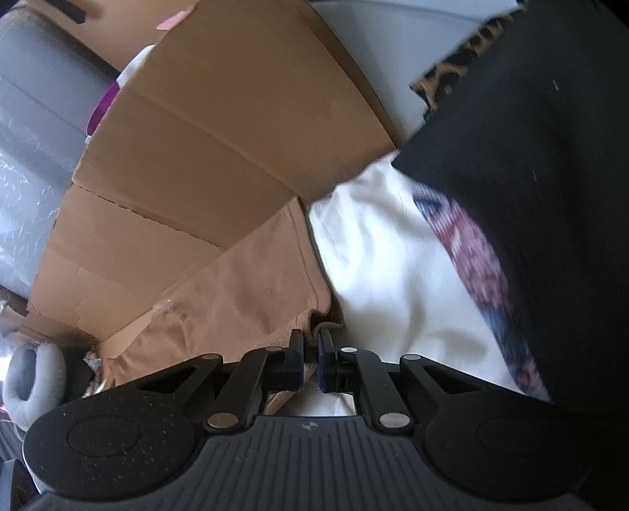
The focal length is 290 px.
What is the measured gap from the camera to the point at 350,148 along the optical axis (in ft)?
0.774

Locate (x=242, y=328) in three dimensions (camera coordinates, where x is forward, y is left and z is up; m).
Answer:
(0.236, 0.057, -0.052)

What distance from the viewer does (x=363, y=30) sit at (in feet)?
0.541

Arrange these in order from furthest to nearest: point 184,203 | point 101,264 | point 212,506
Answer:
point 101,264 > point 184,203 > point 212,506

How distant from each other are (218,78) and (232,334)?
20.2 cm

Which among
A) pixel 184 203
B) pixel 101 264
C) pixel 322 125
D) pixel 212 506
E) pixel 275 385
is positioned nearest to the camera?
pixel 212 506

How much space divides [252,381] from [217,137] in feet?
0.621

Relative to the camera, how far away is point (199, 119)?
180 millimetres

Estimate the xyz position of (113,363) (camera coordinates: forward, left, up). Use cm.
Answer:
(38.1, 32.5, -15.9)

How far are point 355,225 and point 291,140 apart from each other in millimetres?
86

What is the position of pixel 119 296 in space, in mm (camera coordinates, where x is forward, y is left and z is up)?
(403, 314, -49)

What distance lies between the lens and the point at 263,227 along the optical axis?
268 mm

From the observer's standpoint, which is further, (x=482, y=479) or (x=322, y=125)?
(x=322, y=125)

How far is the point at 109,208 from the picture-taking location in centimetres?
25.3

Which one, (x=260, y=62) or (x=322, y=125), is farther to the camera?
(x=322, y=125)

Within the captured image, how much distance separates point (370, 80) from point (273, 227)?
15.4 centimetres

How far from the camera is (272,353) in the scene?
0.093 meters

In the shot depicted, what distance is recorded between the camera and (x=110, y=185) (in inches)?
8.05

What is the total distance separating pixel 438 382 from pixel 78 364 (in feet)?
2.534

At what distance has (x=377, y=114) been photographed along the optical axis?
21.3cm

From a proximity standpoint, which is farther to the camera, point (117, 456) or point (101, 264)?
point (101, 264)

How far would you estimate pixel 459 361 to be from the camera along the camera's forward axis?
0.441 ft

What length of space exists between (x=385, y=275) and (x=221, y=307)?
0.516ft
